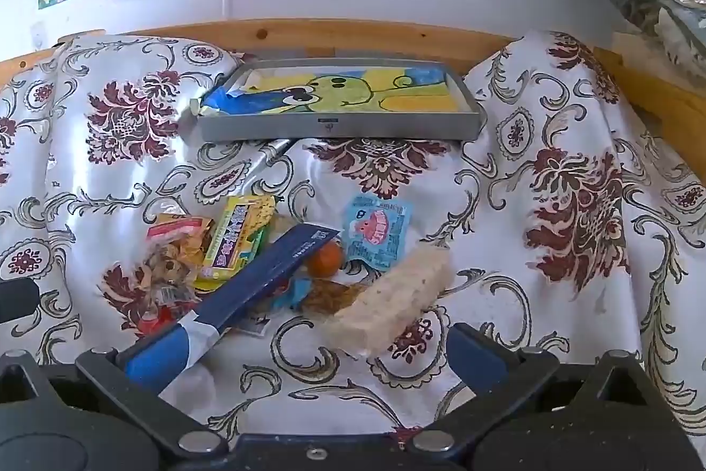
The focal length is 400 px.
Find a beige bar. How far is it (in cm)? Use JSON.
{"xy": [393, 298], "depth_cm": 26.5}
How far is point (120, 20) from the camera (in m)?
0.73
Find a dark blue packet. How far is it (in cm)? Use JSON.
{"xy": [260, 277], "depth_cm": 30.0}
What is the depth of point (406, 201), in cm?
40.4
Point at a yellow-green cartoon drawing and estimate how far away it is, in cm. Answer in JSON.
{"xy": [341, 96], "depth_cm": 58.5}
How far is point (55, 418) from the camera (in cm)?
5.2
